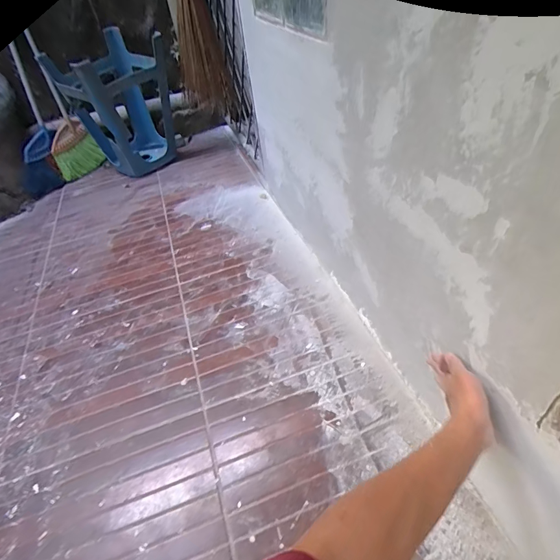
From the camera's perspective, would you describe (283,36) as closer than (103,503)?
No

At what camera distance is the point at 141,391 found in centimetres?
79.4

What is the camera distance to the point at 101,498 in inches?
25.78

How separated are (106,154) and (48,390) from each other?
1.065 metres

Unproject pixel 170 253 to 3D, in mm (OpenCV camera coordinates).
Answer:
(-331, -81, 1125)

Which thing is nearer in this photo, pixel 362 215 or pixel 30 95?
pixel 362 215

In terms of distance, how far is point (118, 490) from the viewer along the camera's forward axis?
662mm

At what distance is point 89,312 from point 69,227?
1.453 ft

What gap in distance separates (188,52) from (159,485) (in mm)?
1298

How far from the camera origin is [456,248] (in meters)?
0.462

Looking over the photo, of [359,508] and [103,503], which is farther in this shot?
[103,503]

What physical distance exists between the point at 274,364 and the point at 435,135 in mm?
542

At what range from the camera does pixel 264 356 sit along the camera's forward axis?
821mm

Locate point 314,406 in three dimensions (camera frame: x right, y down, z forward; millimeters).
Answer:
(68, 246, 727)

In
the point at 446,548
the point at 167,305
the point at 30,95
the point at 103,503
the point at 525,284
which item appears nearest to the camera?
the point at 525,284

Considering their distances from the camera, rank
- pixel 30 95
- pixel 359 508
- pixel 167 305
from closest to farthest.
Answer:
pixel 359 508, pixel 167 305, pixel 30 95

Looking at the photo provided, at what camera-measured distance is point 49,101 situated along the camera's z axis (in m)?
1.455

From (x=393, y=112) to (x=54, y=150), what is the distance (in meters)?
1.286

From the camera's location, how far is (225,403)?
75.4 cm

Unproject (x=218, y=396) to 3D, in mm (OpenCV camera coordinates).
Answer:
(-126, 240, 766)

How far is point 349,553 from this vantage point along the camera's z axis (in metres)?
0.293

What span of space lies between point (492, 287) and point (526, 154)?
0.152 m

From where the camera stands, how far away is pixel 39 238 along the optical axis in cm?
123.5
